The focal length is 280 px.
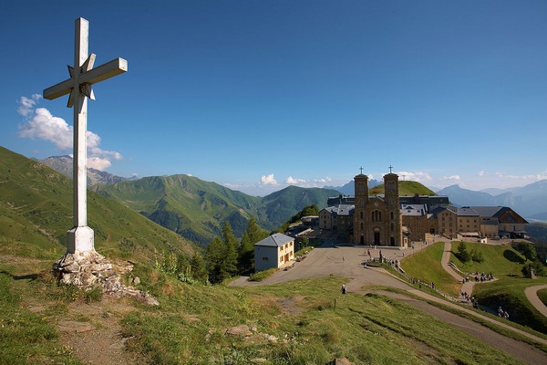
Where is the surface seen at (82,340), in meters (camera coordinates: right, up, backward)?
(-4.66, -3.86, -6.86)

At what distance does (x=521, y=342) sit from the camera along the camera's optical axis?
59.7 feet

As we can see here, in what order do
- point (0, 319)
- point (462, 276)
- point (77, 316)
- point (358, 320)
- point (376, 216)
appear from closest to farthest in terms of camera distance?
1. point (0, 319)
2. point (77, 316)
3. point (358, 320)
4. point (462, 276)
5. point (376, 216)

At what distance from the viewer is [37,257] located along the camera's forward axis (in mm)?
14328

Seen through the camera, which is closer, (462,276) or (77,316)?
(77,316)

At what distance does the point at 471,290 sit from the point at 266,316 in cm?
4343

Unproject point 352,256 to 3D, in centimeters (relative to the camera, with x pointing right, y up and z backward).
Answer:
(1456, -1371, -5184)

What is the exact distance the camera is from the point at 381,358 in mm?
10109

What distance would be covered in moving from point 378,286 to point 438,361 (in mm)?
18635

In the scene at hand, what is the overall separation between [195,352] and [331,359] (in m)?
3.70

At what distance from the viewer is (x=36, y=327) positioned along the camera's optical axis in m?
6.70

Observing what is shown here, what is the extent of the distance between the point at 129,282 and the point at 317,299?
12.9 meters

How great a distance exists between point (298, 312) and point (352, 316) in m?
3.48

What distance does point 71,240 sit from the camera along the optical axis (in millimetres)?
10281

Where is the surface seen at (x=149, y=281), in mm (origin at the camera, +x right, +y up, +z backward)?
(-5296, -4209, -11953)

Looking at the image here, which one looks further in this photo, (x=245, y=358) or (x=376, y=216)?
(x=376, y=216)

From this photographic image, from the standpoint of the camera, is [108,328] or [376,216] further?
[376,216]

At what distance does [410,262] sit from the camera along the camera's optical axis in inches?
1964

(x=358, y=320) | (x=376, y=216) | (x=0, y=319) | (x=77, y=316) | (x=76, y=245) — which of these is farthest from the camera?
(x=376, y=216)

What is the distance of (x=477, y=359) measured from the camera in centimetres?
1336

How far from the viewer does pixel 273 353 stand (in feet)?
25.5

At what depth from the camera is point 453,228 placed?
7888cm

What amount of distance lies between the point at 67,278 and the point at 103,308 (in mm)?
2003
